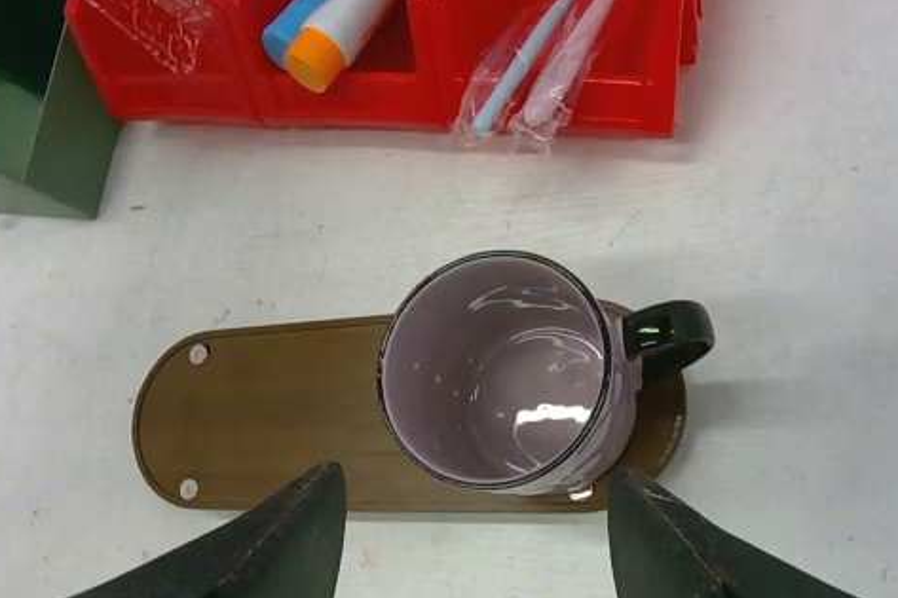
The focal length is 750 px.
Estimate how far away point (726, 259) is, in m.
0.361
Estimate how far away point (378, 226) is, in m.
0.430
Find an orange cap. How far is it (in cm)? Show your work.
Pixel: (316, 61)
Edge pixels: (293, 42), (335, 78)
Apparent size = √((335 - 293)² + (78 - 42)²) = 55 px
Physical size ≈ 2.7 cm
Depth = focal length · physical size / apparent size = 750 · 2.7 / 55 = 36.8 cm
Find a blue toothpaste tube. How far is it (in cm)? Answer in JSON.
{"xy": [283, 33], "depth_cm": 39.8}
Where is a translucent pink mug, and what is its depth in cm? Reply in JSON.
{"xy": [511, 380], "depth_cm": 35.5}
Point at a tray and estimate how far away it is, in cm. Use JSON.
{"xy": [240, 409], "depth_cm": 40.5}
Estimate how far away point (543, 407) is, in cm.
34.7
